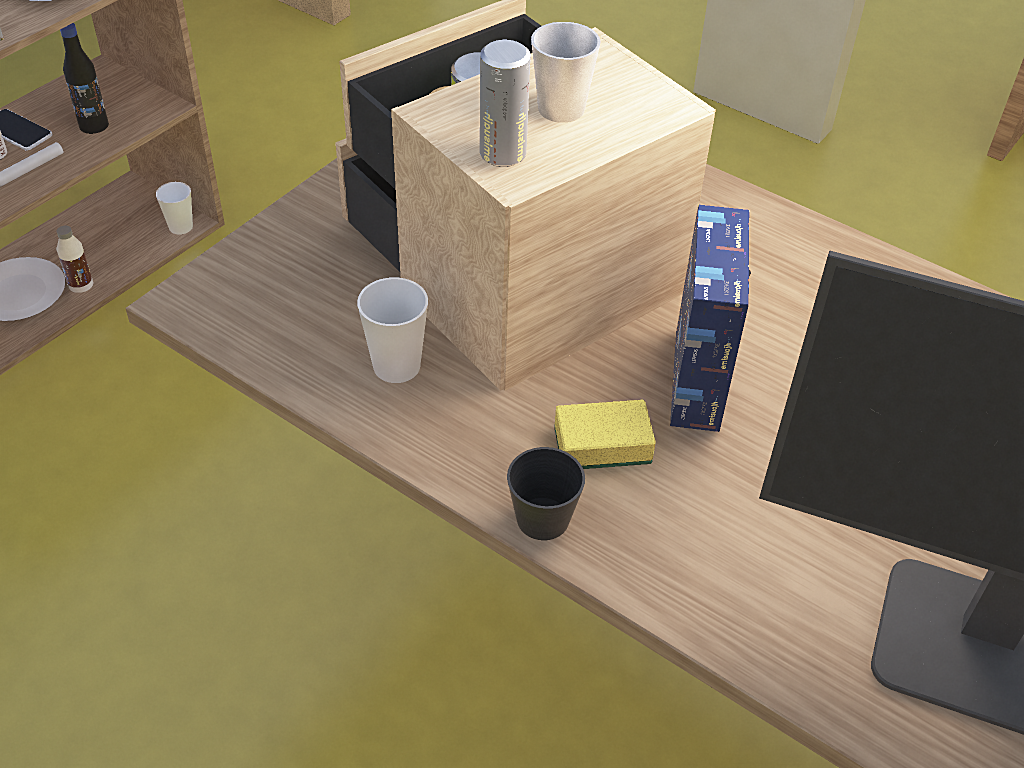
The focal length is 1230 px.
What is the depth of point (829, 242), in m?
1.755
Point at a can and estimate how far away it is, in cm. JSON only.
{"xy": [504, 102], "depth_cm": 130.9}
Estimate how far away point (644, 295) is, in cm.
161.3
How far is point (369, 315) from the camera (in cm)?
152.4
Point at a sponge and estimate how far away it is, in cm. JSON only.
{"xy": [606, 433], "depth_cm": 144.8}
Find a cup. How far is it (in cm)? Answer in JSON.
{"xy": [563, 74], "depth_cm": 137.9}
